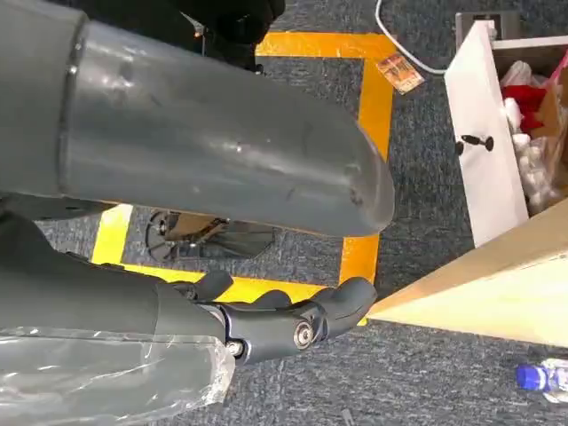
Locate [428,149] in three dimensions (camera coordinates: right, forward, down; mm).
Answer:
(269, 727, -119)

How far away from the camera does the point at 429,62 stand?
77.9 centimetres

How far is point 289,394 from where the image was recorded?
63.4 cm

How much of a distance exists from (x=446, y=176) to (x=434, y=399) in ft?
1.253

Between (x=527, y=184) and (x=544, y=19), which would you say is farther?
(x=544, y=19)

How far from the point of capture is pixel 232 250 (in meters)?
0.697

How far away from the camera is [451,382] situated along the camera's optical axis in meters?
0.617

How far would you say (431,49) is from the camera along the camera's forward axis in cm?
78.7

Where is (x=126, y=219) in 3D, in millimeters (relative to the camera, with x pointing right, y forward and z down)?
(-310, 745, 13)

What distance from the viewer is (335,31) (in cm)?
82.2

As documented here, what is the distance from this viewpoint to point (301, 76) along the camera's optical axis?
0.798 meters

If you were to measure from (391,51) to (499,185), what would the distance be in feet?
1.231

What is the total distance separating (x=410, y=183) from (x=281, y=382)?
1.374 ft

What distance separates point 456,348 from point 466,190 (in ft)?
0.896

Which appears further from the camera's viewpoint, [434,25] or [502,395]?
[434,25]

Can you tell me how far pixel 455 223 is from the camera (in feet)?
2.246

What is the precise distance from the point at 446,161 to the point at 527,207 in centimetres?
17.9

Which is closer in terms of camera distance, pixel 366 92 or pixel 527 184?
pixel 527 184

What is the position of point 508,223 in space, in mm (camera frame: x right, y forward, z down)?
(325, 562, 15)

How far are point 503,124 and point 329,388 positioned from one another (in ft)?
1.611

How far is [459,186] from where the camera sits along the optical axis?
0.702 m
